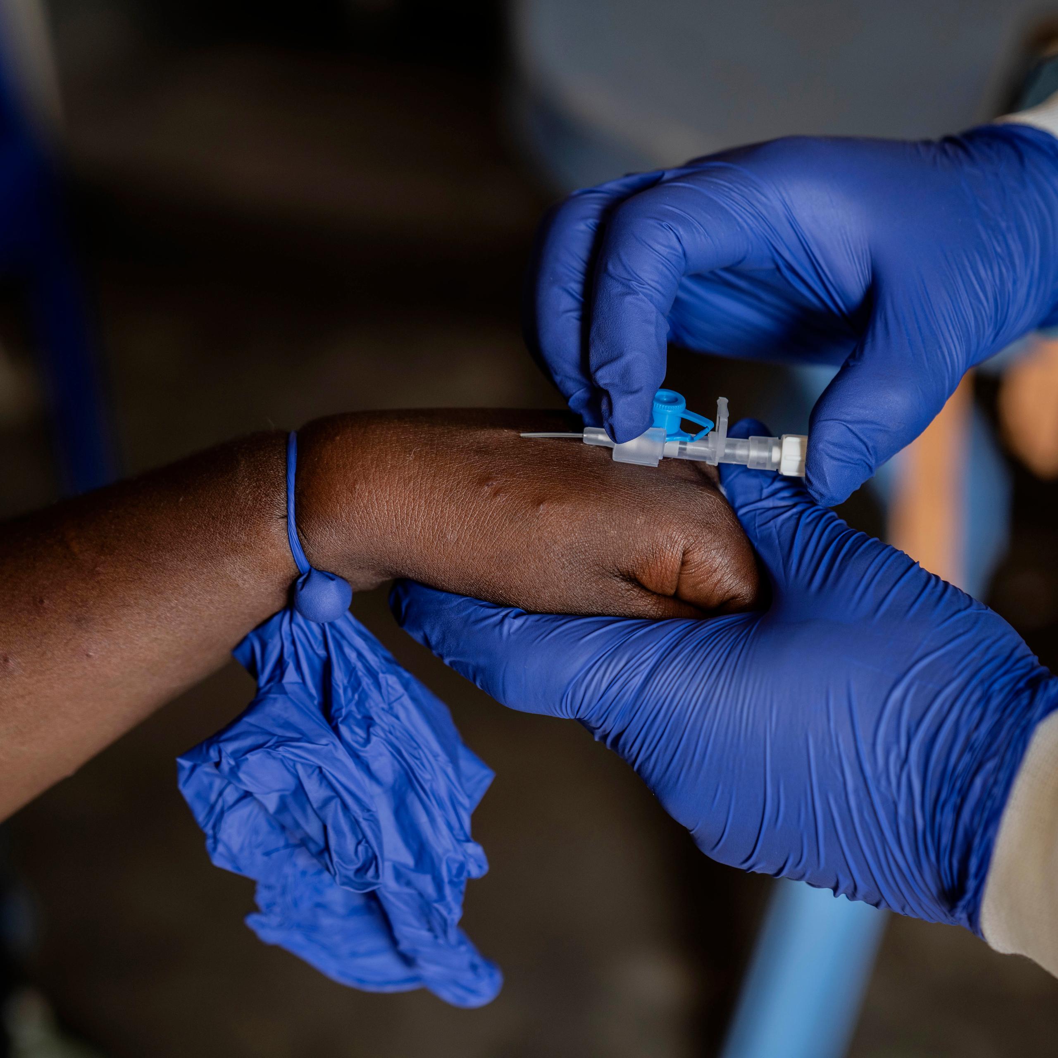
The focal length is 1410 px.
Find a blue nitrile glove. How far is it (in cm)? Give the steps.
Position in the image: (792, 706)
Edge pixels: (392, 601), (1016, 768)
Size in the image = √((1016 - 392)² + (768 - 601)²) = 646 px
Physical size ≈ 14.4 cm
Depth = focal length × physical size / size in the image = 1410 × 14.4 / 646 = 31.4 cm
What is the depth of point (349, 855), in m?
0.330
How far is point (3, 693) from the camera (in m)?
0.329
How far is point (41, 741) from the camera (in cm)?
33.8
